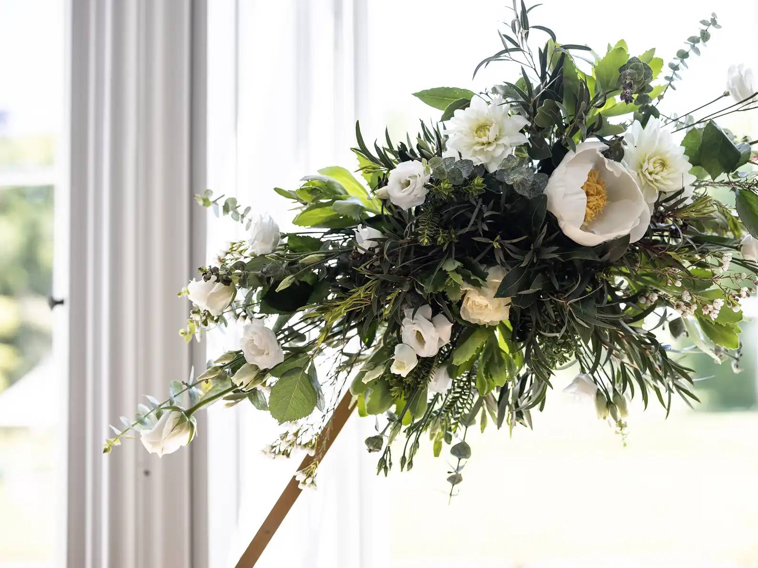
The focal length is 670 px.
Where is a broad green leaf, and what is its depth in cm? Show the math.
Pixel: (323, 218)
Endpoints: (295, 217), (358, 221)
Apparent span = √((358 - 295)² + (221 - 217)²) = 63 px
True span ≈ 7.4 cm
Depth = focal length × true span / apparent span = 670 × 7.4 / 63 = 78.7 cm
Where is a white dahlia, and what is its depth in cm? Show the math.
Pixel: (484, 132)
Endpoints: (447, 137), (528, 124)
Apparent span = √((528 - 447)² + (137 - 124)²) = 82 px
True span ≈ 8.7 cm
Depth = focal length × true span / apparent span = 670 × 8.7 / 82 = 71.1 cm
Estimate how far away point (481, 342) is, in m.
0.73
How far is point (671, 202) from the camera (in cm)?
76.6
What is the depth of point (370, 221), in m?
0.76
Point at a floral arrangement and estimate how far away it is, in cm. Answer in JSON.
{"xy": [506, 256], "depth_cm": 73.7}
